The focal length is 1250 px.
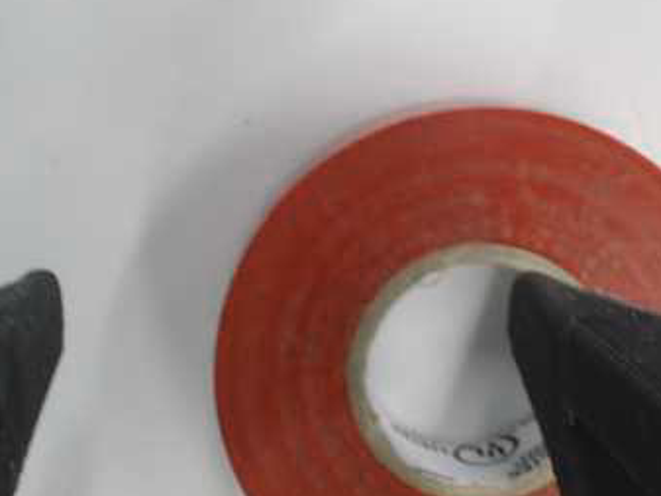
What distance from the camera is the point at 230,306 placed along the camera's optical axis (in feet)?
0.558

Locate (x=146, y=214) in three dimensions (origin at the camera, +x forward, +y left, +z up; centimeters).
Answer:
(18.8, 2.8, 0.5)

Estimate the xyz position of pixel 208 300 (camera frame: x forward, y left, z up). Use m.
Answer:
(0.190, 0.019, -0.008)

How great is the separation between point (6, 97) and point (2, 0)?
0.046ft

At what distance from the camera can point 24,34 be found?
0.184m

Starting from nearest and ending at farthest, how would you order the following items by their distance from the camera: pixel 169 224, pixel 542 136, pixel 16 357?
pixel 16 357
pixel 542 136
pixel 169 224

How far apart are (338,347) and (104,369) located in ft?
0.136

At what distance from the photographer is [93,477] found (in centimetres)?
19.4

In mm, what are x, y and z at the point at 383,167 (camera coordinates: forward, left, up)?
(168, -7, 11)

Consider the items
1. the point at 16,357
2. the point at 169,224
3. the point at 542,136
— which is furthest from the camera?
the point at 169,224

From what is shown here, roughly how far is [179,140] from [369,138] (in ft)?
0.111

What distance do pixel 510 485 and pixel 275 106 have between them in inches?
2.55

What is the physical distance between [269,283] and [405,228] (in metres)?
0.020

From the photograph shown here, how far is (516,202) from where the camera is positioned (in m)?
0.168

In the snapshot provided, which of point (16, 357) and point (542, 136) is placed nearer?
point (16, 357)

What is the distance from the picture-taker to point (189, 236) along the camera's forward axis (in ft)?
0.619

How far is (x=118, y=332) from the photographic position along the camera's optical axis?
19.1 cm

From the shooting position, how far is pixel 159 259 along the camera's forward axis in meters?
0.189

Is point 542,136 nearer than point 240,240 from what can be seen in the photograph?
Yes

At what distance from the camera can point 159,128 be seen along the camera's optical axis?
18.7 centimetres

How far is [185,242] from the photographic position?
0.189 metres

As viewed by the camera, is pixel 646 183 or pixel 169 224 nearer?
pixel 646 183

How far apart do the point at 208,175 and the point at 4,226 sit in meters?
0.032
